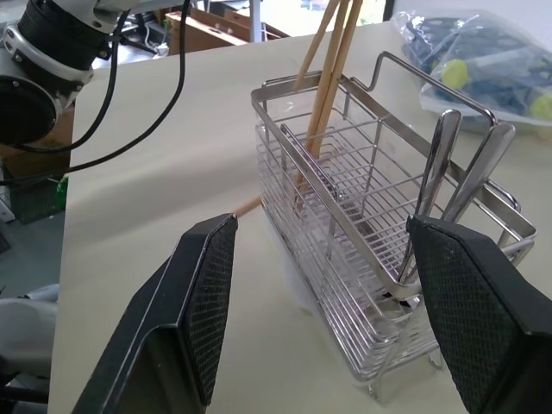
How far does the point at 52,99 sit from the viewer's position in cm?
27.8

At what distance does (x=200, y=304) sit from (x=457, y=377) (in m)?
0.06

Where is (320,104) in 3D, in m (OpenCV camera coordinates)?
(0.043, -0.089, 0.294)

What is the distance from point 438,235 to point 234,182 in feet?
1.12

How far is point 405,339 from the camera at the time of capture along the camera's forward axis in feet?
0.65

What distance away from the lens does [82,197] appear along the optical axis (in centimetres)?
39.9

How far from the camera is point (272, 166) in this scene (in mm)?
299

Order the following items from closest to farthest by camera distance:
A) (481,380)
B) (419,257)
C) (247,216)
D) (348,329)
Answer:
(481,380) → (419,257) → (348,329) → (247,216)

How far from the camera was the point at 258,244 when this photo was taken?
0.35 meters

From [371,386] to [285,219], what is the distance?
152mm

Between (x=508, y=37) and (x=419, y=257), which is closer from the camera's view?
(x=419, y=257)

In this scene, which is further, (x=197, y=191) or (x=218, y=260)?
(x=197, y=191)

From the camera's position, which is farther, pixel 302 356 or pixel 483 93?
pixel 483 93

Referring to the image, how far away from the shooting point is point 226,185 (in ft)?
1.34

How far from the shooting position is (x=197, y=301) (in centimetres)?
6.4

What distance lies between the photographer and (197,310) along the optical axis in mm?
64

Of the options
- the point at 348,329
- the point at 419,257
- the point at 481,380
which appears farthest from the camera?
the point at 348,329

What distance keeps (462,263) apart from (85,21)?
0.30 m

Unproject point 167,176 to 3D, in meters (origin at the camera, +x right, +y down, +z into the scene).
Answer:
(-0.128, -0.038, 0.420)

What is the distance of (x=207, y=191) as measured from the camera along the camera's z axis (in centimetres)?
40.2

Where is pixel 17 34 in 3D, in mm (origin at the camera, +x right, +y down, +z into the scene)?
(-190, -129, 252)

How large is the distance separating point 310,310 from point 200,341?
24.3cm

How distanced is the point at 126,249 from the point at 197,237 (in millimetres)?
301
